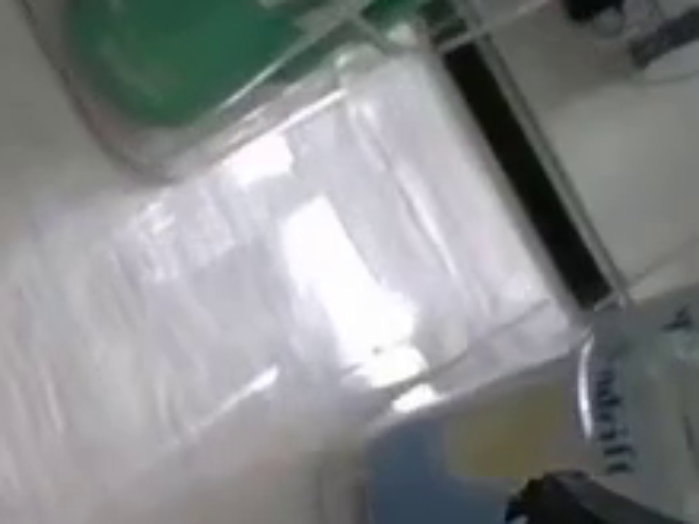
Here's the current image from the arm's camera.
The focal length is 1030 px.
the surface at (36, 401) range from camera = 0.29 meters.
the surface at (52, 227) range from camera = 0.32 meters.
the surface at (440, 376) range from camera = 0.44 meters.
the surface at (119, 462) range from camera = 0.30 meters.
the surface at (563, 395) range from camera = 0.33 meters.
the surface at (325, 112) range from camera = 0.44 meters.
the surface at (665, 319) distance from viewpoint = 0.37 meters.
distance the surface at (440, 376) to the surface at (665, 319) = 0.10 meters.
